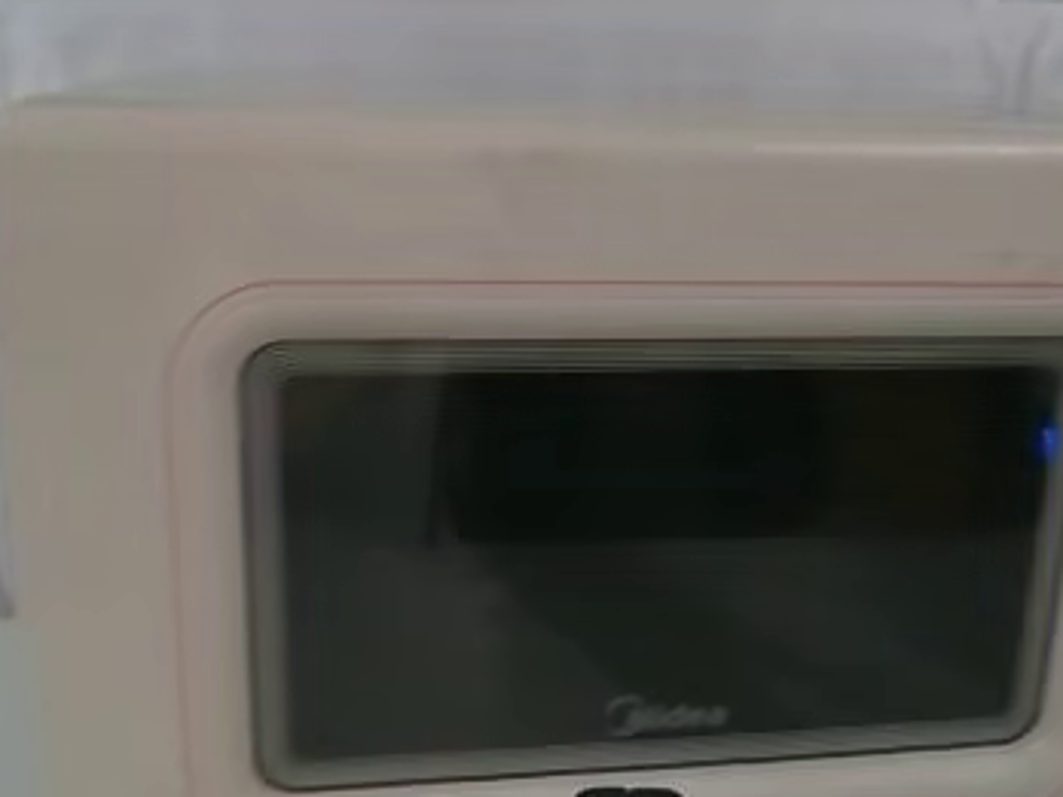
- camera-to-door distance: 32.4 centimetres
- the door max extent: 22.7 centimetres
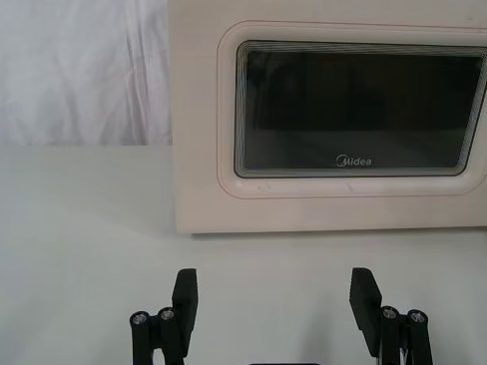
- camera-to-closed door distance: 35.7 centimetres
- the closed door max extent: 22.8 centimetres
